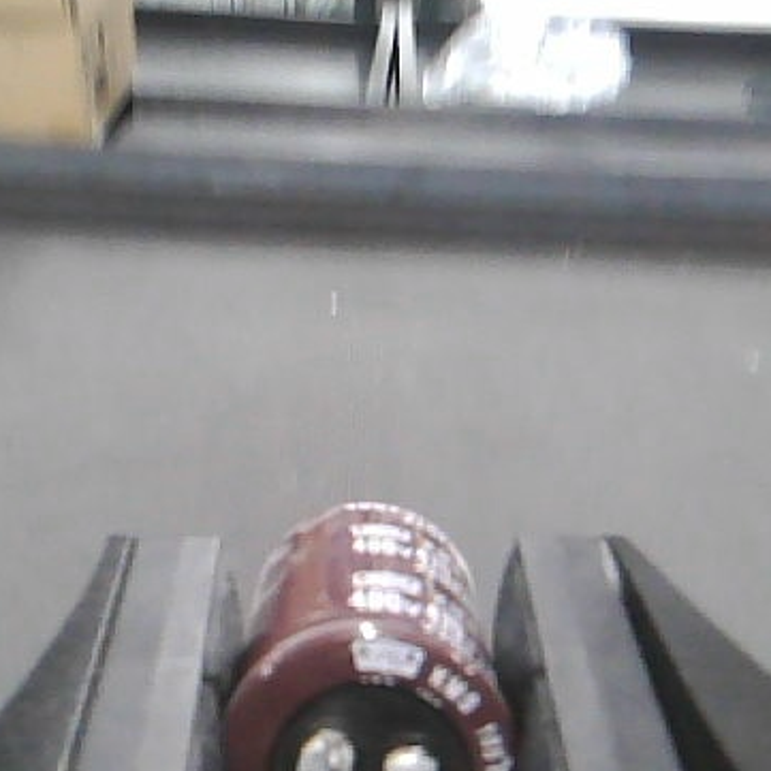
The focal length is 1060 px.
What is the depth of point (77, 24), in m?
0.861
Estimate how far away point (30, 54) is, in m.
0.860
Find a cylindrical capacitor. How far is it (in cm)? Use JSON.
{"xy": [368, 712], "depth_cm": 10.1}
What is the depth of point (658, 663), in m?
0.091
